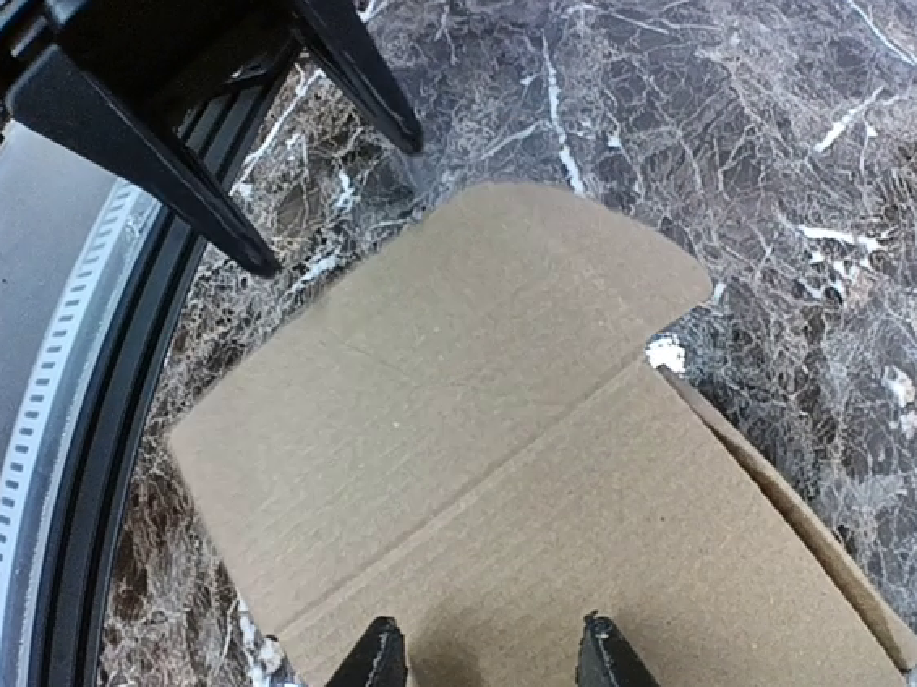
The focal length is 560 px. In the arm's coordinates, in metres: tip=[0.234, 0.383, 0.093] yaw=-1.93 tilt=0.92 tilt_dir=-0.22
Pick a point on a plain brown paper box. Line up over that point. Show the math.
Plain brown paper box: pixel (454, 452)
Going straight down, the gripper lands at: (498, 641)
Error right in the picture ≈ -0.008 m
Error up in the picture ≈ 0.038 m
Picture right, in the arm's axes = (cos(yaw), sin(yaw)) = (cos(-1.93), sin(-1.93)) = (-0.352, -0.936)
Picture up, in the arm's axes = (-sin(yaw), cos(yaw)) = (0.936, -0.352)
Move = error right × picture right + error up × picture up = -0.008 × (-0.352, -0.936) + 0.038 × (0.936, -0.352) = (0.038, -0.006) m
New position = tip + move = (0.234, 0.383) + (0.038, -0.006) = (0.272, 0.377) m
Length of the move = √(0.038² + (-0.006)²) = 0.038 m
Lined up before the move (within 0.02 m)? 0.038 ≥ 0.02, so no
